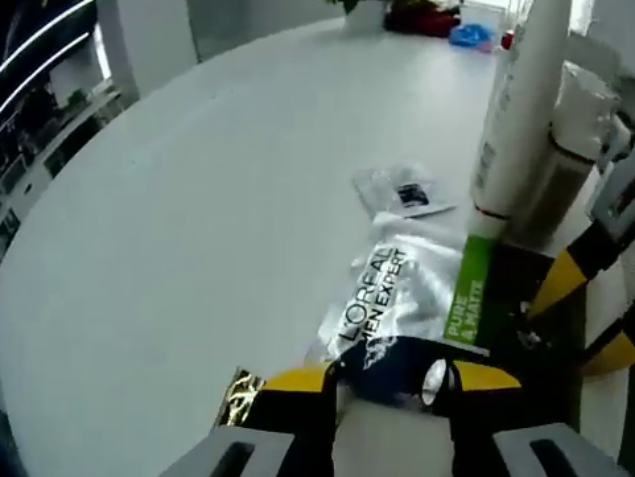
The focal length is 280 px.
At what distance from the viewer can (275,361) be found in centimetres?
14.3

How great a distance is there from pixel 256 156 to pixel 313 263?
0.15 metres

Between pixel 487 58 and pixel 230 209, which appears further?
pixel 487 58

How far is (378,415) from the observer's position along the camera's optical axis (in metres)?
0.11

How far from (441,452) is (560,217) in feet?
0.50

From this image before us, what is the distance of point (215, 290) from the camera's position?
18.1 cm

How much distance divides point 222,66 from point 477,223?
0.82 meters

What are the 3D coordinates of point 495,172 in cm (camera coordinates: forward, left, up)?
(11.9, -8.9, 3.5)

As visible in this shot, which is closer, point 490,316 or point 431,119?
point 490,316

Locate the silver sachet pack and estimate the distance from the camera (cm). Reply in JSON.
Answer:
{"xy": [390, 304], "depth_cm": 15.0}

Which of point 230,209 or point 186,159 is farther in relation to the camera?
point 186,159

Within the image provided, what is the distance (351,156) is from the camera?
24.9 centimetres

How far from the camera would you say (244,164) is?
0.27m

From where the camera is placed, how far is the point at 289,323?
15.7 cm

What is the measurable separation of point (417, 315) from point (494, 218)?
2.87 inches

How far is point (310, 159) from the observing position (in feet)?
0.84

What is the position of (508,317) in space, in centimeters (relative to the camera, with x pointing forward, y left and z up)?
(12.5, -10.5, -4.5)

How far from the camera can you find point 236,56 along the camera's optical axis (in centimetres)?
77.1
